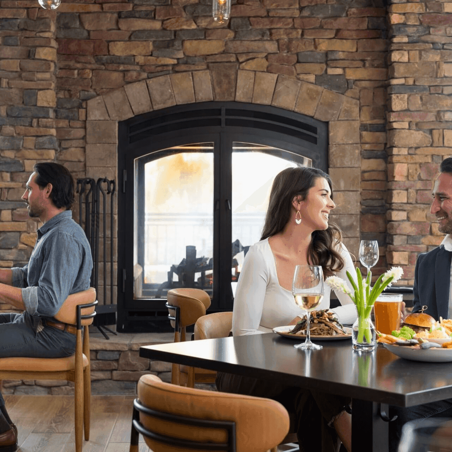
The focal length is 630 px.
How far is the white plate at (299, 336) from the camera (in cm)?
199.3
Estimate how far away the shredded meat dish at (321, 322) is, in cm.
205.7
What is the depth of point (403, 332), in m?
1.812
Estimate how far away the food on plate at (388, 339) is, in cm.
176.5
